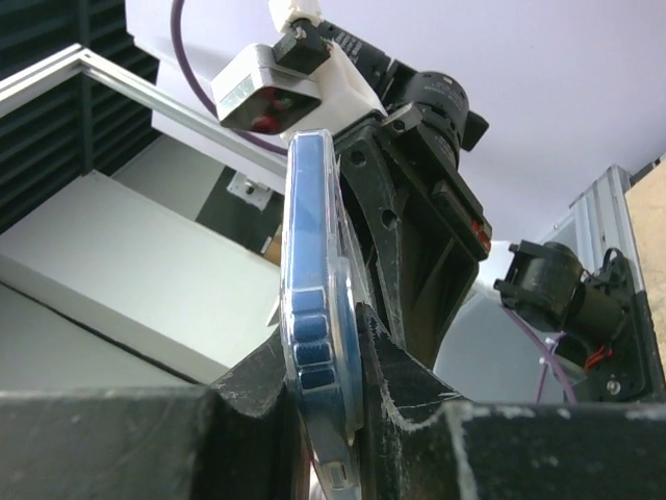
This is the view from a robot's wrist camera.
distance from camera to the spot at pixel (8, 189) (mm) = 2781
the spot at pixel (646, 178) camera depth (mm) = 613
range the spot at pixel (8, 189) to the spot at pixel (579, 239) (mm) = 3187
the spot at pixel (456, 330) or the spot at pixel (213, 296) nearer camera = spot at pixel (456, 330)
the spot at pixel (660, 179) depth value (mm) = 585
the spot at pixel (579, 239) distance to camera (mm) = 689
